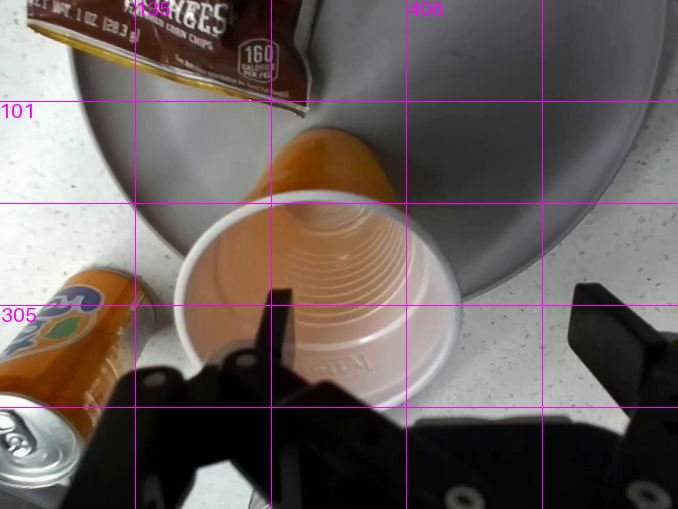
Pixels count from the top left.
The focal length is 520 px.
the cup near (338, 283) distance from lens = 242 millimetres
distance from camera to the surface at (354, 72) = 245 millimetres
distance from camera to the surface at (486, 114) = 255 millimetres
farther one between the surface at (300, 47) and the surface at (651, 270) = the surface at (651, 270)
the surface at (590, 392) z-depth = 343 millimetres
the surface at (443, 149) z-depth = 262 millimetres
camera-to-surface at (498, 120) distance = 256 millimetres
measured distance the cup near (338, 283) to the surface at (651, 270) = 191 millimetres
